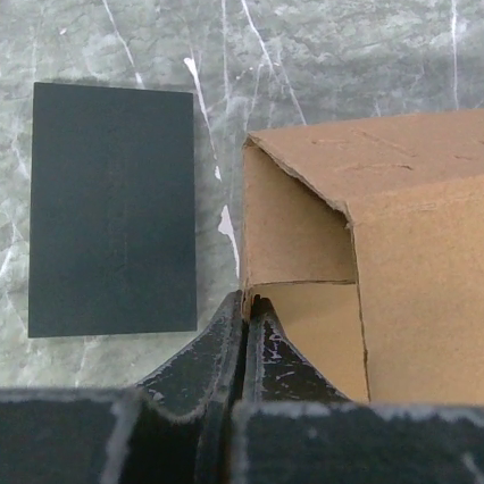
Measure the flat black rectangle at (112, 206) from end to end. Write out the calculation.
Real size ~ 15.7 cm
Opposite edges: (112, 88), (112, 334)
Size in pixels = 334 - 88 = 246 px
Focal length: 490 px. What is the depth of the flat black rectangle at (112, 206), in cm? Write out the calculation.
Depth = focal length * real size / size in pixels = 490 * 15.7 / 246 = 31.3 cm
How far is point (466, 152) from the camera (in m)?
0.127
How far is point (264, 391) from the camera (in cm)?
7.8
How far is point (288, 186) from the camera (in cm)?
13.3
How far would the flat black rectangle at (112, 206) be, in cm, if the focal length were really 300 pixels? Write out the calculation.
Depth = focal length * real size / size in pixels = 300 * 15.7 / 246 = 19.1 cm
